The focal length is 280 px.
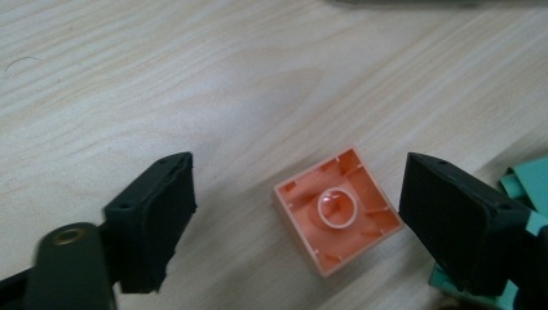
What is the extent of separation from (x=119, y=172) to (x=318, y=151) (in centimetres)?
8.2

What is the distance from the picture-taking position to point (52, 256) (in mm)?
54

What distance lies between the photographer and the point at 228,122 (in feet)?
0.396

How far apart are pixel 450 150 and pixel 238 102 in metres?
0.096

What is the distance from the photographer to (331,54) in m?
0.133

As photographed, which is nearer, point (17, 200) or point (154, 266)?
point (154, 266)

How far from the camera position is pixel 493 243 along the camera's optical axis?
0.203 ft

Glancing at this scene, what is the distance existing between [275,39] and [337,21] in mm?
33

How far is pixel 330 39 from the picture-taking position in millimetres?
135

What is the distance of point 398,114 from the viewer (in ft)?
0.417

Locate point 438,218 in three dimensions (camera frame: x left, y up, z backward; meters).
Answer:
(-0.046, -0.018, -0.077)

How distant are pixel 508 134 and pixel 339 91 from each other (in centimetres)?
8.0

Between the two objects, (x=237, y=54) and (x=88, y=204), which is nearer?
(x=88, y=204)

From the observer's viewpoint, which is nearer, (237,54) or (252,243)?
(252,243)

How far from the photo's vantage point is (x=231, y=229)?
10.9 centimetres

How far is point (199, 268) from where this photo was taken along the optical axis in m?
0.105

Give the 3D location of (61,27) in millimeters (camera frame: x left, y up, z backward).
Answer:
(98, 59, -128)

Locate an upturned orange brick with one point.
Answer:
[336,218]
